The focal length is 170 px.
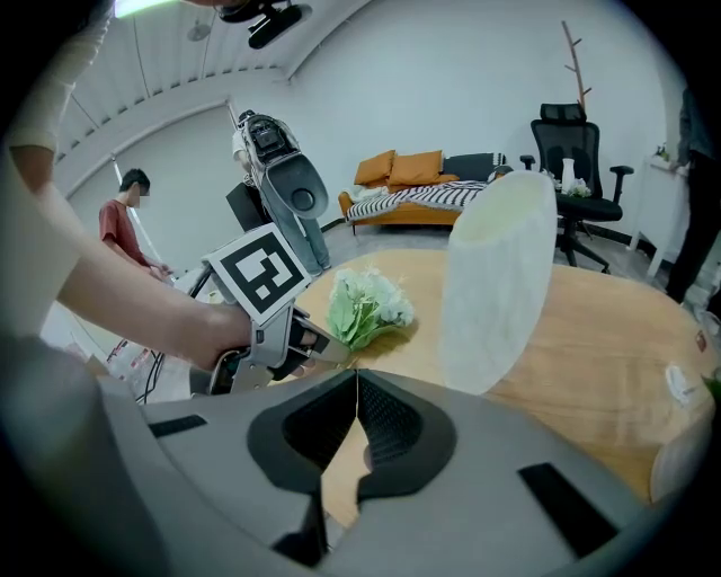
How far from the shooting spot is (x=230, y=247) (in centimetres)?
11.1

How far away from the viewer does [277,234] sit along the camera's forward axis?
0.459ft

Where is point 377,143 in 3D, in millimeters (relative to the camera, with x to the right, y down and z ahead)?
(235, -1721, 1699)

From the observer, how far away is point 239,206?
1451 mm

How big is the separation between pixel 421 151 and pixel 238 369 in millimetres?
2159

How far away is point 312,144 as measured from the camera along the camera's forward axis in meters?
2.174

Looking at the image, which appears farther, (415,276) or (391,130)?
(391,130)

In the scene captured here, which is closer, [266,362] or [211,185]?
[266,362]

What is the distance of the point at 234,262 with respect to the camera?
0.371 feet

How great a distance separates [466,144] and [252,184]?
204.5 cm

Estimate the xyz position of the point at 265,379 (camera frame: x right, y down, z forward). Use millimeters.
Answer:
(-89, 89, 139)

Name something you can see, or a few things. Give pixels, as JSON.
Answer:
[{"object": "vase", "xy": [496, 283]}]

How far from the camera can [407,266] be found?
1.267 feet

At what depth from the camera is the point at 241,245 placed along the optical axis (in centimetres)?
11.8

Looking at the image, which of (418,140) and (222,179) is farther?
(222,179)

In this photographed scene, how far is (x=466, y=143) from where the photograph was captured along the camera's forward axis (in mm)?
1143

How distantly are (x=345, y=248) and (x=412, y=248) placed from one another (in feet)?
2.625

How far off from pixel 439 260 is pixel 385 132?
6.822ft
